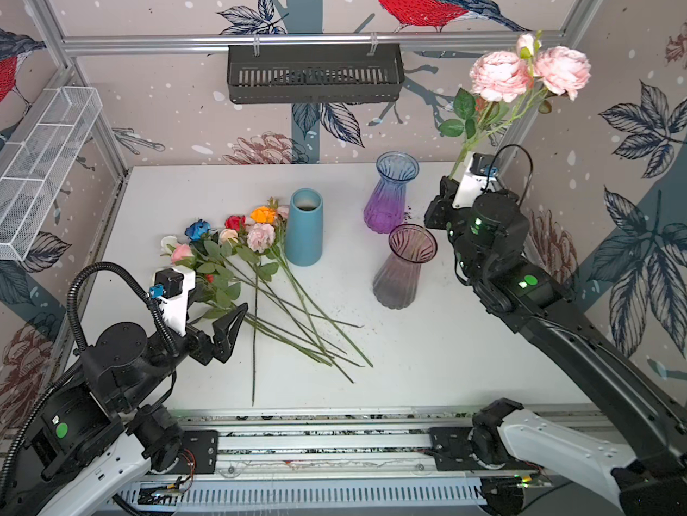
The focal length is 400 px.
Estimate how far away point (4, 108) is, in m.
0.807
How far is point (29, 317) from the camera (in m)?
0.861
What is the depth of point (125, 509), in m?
0.685
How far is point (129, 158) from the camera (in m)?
1.272
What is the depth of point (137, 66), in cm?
102.9
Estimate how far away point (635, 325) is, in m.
0.771
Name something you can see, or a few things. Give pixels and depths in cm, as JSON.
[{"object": "orange artificial rose", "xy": [265, 214], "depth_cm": 107.1}, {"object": "cream peach artificial rose", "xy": [226, 234], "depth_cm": 103.6}, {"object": "white wire mesh shelf", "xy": [26, 178], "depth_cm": 79.0}, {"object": "red artificial rose", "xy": [232, 222], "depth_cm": 106.9}, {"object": "blue purple glass vase", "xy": [394, 169], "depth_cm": 99.0}, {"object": "white artificial rose", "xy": [168, 243], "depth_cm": 99.3}]
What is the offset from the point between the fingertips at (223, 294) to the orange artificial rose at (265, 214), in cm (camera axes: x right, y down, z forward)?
4.4, -11.7, 42.3
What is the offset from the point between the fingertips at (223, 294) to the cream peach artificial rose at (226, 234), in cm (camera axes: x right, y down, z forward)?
-5.5, -6.6, 38.8
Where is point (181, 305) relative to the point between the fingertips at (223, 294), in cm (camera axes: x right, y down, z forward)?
-4.0, -1.0, -10.4
